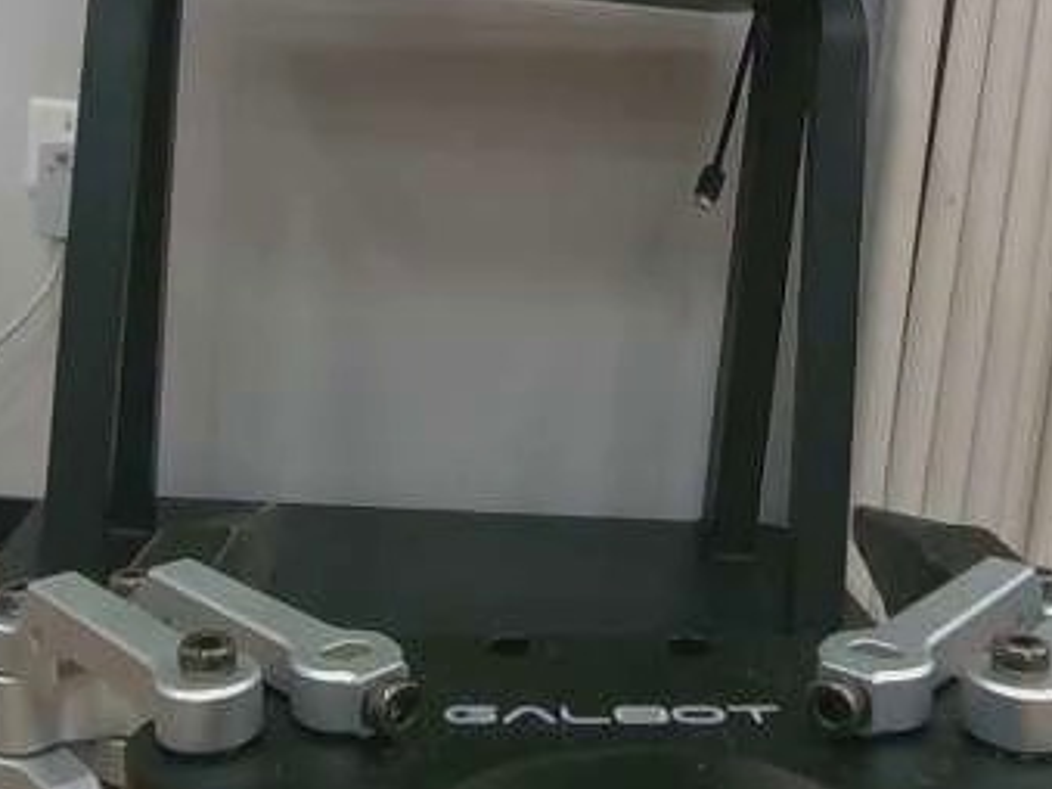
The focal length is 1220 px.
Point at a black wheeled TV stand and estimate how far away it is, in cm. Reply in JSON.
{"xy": [404, 570], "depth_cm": 99.2}
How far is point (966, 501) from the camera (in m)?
1.031
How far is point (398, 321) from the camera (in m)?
1.140
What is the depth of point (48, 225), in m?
1.080
